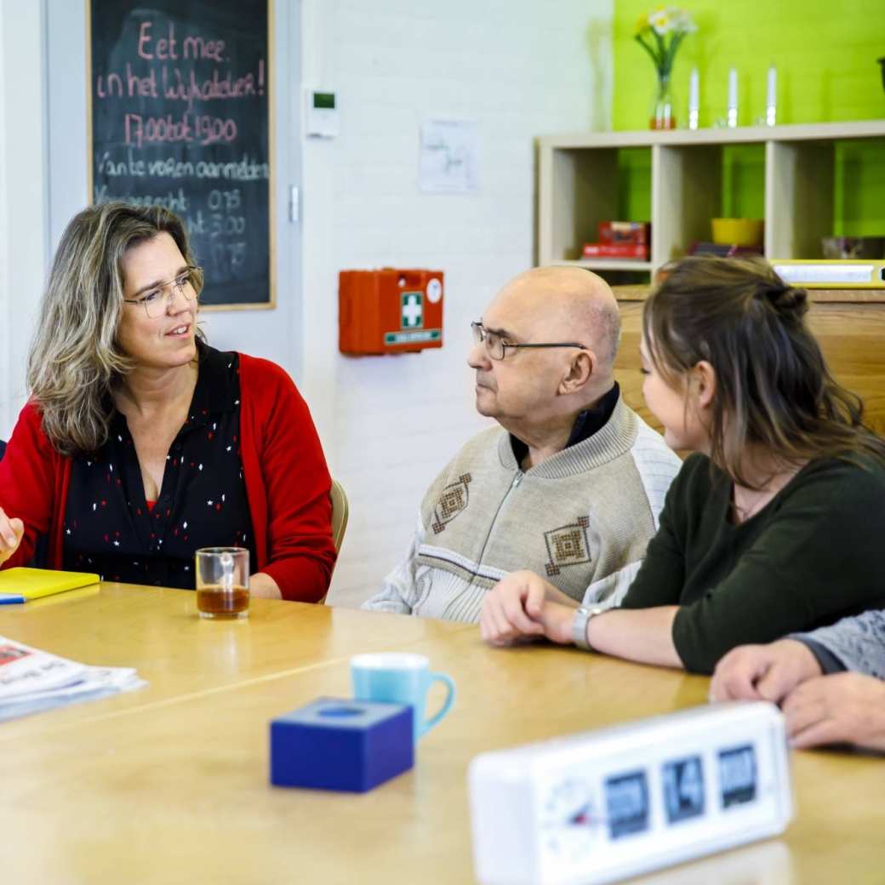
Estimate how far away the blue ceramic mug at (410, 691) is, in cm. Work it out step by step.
Opposite edges: (353, 657), (444, 718)
Physical span: about 11.7 cm
Span in pixels = sqrt((444 - 353)^2 + (718 - 657)^2) = 110 px
Focal length: about 1480 px
Depth = focal length * physical span / span in pixels = 1480 * 11.7 / 110 = 157.4 cm
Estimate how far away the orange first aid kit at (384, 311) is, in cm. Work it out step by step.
Opposite edges: (338, 311), (443, 311)
Physical span: about 34.6 cm
Span in pixels = 443 - 338 = 105 px
Depth = focal length * physical span / span in pixels = 1480 * 34.6 / 105 = 487.7 cm
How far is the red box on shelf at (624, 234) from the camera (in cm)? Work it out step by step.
Opposite edges: (598, 232), (650, 233)
Physical span: about 19.3 cm
Span in pixels = sqrt((650 - 598)^2 + (233 - 232)^2) = 52 px
Depth = focal length * physical span / span in pixels = 1480 * 19.3 / 52 = 549.3 cm
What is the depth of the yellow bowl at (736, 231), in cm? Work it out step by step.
Opposite edges: (710, 231), (763, 233)
Physical span: about 18.8 cm
Span in pixels = sqrt((763 - 710)^2 + (233 - 231)^2) = 53 px
Depth = focal length * physical span / span in pixels = 1480 * 18.8 / 53 = 525.0 cm
